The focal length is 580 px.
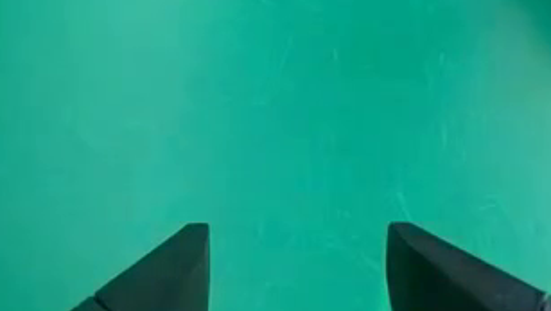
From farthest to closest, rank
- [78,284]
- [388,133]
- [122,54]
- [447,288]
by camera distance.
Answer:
[388,133] > [122,54] > [78,284] > [447,288]

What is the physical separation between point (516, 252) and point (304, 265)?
0.132 meters

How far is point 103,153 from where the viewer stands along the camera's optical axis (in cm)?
25.6

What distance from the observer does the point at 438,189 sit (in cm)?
32.5

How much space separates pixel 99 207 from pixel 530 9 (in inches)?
12.56

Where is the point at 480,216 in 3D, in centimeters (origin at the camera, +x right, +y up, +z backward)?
(11.3, -3.4, -33.1)

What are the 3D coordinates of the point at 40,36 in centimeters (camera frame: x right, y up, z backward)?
(-10.8, 5.4, -26.0)

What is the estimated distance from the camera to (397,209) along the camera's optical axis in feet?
1.019

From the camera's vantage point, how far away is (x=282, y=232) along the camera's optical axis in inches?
11.03

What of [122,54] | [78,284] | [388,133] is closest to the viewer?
[78,284]

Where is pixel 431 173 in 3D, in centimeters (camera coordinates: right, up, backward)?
(8.6, -1.0, -32.7)

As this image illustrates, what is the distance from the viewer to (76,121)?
255 millimetres

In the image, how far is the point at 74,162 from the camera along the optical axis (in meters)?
0.249

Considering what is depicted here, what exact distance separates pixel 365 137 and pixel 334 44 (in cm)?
5.6

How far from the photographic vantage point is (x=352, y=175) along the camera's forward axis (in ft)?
1.002

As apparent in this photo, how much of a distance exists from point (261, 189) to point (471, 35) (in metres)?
0.185

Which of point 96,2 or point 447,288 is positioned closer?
point 447,288

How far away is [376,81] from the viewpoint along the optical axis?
0.331 meters

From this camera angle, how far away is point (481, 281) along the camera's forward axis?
3.23 inches

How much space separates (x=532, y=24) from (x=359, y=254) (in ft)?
0.717

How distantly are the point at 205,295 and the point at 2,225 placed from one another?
162 millimetres

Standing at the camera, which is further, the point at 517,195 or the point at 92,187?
the point at 517,195

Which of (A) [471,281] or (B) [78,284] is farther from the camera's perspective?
(B) [78,284]
